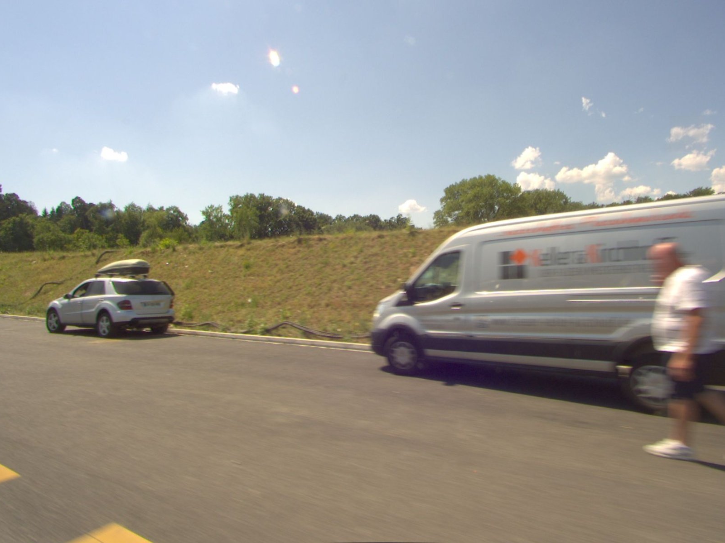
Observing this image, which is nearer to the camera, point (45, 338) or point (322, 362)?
point (322, 362)

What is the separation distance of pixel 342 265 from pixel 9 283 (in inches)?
1033

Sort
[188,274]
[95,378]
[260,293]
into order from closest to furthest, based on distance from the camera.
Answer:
[95,378]
[260,293]
[188,274]

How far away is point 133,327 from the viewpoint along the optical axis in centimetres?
1357

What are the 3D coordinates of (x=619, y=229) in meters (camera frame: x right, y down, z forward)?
(3.19, -0.50, 5.38)

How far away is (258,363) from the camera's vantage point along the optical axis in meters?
8.70

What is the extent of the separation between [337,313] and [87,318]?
7.59 m

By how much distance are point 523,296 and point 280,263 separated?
44.1 ft

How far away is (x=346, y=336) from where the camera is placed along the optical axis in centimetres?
1177

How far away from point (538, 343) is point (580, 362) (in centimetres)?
56

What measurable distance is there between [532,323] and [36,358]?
31.9ft

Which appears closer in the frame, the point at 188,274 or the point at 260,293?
the point at 260,293

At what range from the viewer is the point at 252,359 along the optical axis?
9.33m

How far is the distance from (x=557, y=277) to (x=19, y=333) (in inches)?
630

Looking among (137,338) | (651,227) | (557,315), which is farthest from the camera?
(137,338)

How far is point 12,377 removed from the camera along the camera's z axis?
297 inches

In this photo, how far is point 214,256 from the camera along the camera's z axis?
71.8 feet

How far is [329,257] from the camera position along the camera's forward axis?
17251 mm

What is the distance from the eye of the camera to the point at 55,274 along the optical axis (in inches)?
1137

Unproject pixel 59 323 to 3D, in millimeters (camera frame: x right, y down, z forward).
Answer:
(-9834, 1644, 14905)

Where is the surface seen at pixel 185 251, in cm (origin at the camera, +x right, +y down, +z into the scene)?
(-932, -100, 2397)

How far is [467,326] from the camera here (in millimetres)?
6652

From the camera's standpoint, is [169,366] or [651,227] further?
[169,366]
